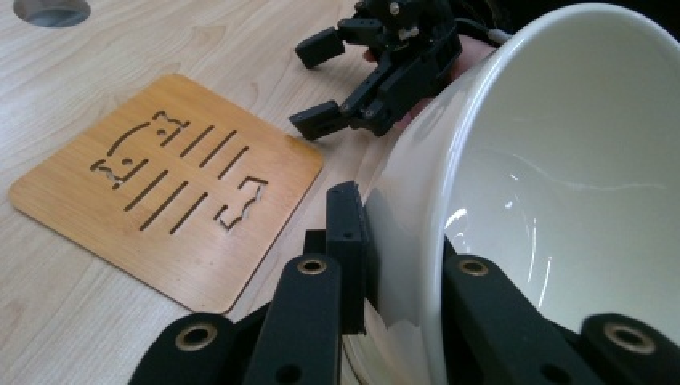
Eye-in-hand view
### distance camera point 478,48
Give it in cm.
25.6 centimeters

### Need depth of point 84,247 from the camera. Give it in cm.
18.9 centimeters

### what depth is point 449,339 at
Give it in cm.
7.0 centimeters

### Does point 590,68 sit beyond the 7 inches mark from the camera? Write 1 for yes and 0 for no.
0

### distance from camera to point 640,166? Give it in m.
0.161 meters

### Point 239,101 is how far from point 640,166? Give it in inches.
10.1 inches

